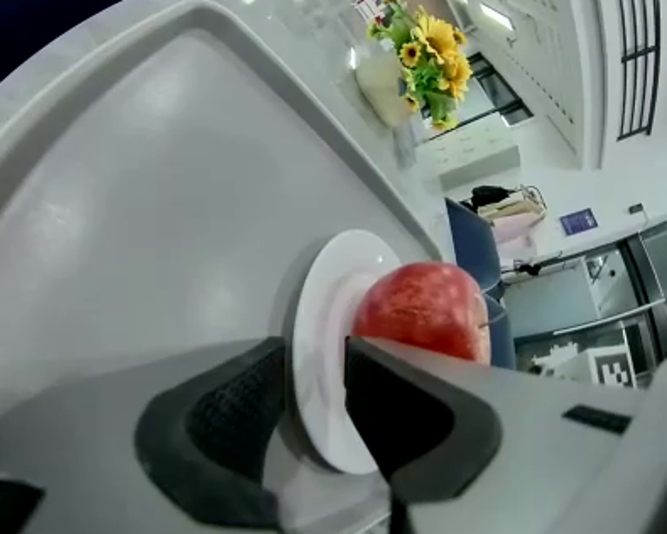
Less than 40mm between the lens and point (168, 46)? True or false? False.
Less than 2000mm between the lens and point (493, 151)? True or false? False.
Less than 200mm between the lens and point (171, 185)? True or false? True.
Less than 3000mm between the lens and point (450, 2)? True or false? False.
